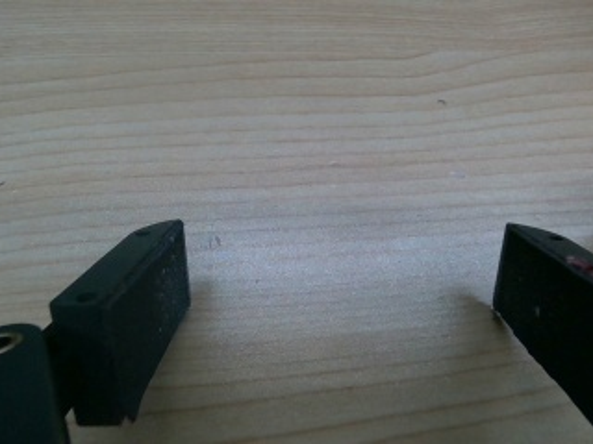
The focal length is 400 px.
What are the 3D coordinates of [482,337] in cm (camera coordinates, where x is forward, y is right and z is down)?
(9.9, 4.6, 2.9)

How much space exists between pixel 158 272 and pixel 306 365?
0.140 feet

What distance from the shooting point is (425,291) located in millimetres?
105

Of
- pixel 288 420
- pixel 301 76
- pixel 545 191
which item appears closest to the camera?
pixel 288 420

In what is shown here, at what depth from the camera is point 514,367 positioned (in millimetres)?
96

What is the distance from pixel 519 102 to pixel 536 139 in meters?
0.02

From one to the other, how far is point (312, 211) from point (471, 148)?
0.06m

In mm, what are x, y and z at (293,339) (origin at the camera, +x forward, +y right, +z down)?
(99, -1, 29)

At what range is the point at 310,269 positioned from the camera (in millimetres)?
107

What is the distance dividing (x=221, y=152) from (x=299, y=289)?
50mm

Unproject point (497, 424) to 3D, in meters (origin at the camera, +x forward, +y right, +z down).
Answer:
(0.090, 0.046, 0.046)

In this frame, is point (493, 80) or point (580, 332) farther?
point (493, 80)

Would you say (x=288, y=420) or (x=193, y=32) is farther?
(x=193, y=32)

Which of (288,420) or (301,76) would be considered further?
(301,76)

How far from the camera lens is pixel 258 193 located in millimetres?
119

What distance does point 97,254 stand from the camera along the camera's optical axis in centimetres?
10.9

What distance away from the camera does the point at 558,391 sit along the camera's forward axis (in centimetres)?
9.3

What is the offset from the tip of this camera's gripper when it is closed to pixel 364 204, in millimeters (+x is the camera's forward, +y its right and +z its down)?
(4, 8, -13)

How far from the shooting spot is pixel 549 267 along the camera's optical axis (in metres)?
0.07

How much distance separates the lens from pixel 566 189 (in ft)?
0.39

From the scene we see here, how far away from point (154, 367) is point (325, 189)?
2.66 inches

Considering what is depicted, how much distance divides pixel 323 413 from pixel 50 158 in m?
0.11

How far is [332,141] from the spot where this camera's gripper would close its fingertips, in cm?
3.6

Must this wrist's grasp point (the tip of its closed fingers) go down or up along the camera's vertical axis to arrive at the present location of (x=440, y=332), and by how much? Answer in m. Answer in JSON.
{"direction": "down", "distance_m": 0.020}

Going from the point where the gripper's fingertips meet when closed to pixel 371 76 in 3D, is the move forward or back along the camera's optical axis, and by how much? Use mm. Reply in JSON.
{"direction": "forward", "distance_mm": 29}

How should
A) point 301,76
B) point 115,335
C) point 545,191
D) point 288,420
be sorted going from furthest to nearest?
point 301,76, point 545,191, point 288,420, point 115,335

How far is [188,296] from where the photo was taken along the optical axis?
10.1 centimetres
